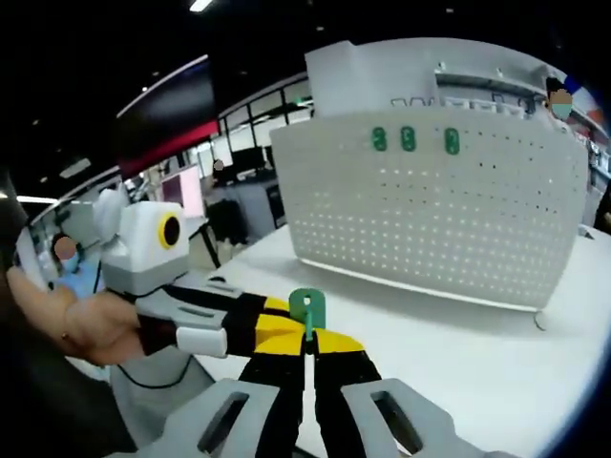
Query: Is the white perforated pegboard @ [430, 200] out past 20 inches from the camera? Reply YES or NO.
Result: NO.
Query: How far does the surface at [334, 271] lie from the point of view of this shot? Give it in inches. Just the number.
Result: 20.6
Query: Work out how far the surface at [323, 222] is from the camera's viewpoint. Give it in inches. Just the number.
Result: 18.8
Query: What's the camera's distance to the surface at [318, 347]? Give it in inches. Just the number.
Result: 3.5
